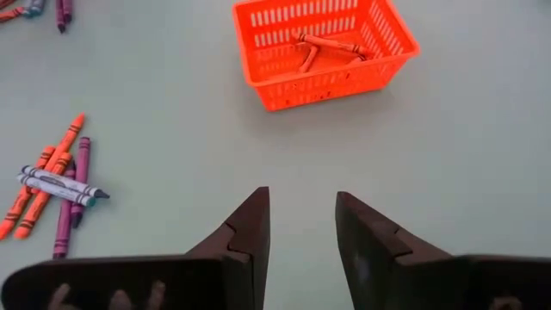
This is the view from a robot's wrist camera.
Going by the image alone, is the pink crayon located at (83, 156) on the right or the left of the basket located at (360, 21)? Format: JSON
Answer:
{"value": "left"}
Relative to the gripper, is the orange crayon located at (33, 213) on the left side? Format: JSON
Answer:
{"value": true}
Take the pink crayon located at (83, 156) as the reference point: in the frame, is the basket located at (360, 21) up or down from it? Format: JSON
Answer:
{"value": "up"}
